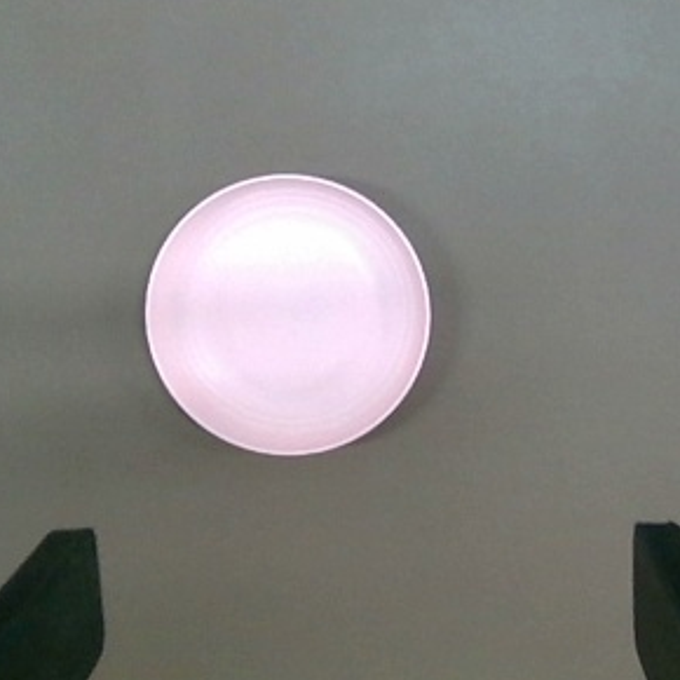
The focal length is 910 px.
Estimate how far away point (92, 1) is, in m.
0.64
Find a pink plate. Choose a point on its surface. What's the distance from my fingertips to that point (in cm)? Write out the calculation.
Where the fingertips would meet: at (368, 542), depth ≈ 16.4 cm
Pink plate: at (289, 315), depth ≈ 64.4 cm
Ahead = object depth − fingertip depth = 64.4 − 16.4 = 48.0 cm
Right of the fingertips ≈ -8.7 cm
Down from the fingertips ≈ 1.3 cm
Distance = √(ahead² + right² + down²) = √(48.0² + (-8.7)² + 1.3²) = 48.8 cm
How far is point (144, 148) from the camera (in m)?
0.64
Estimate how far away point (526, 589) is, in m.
0.67
